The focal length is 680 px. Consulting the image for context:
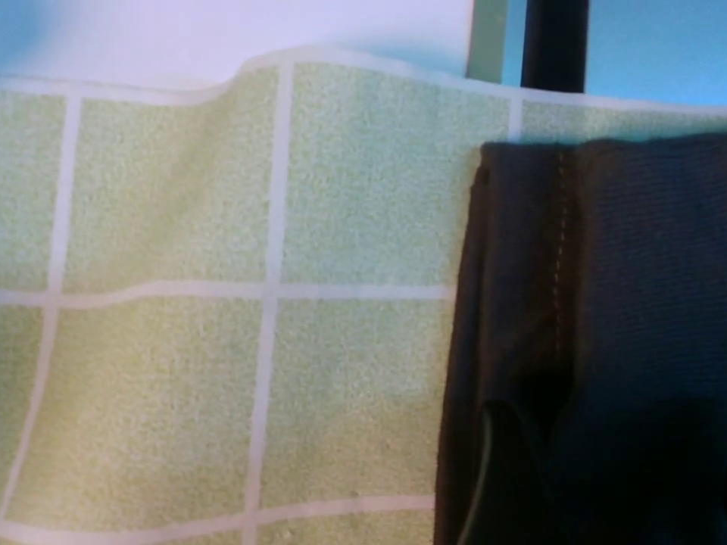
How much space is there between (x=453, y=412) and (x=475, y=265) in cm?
2.7

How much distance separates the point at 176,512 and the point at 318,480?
23 millimetres

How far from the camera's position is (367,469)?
11.8cm

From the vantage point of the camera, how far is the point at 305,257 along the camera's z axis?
4.43 inches

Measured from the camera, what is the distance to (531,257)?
0.124 metres

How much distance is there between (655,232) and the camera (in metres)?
0.123

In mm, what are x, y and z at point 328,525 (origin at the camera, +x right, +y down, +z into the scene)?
(-6, 43, 116)

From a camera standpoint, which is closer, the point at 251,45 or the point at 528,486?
the point at 528,486

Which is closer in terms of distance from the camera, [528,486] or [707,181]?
[528,486]

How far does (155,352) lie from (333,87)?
0.168ft

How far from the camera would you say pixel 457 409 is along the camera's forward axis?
0.123 m

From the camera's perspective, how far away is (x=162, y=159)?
12.4 centimetres

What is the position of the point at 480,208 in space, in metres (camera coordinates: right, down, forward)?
(0.021, -0.012, 0.123)

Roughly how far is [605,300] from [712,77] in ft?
0.177

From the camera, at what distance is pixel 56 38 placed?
0.126m

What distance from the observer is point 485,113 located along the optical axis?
0.409 ft

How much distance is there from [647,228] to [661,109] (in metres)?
0.027

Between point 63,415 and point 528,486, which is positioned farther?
point 63,415

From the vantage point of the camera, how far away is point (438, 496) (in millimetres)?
122

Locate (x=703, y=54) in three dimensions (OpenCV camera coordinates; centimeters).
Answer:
(6.8, -4.3, 13.6)

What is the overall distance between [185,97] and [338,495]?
0.077m
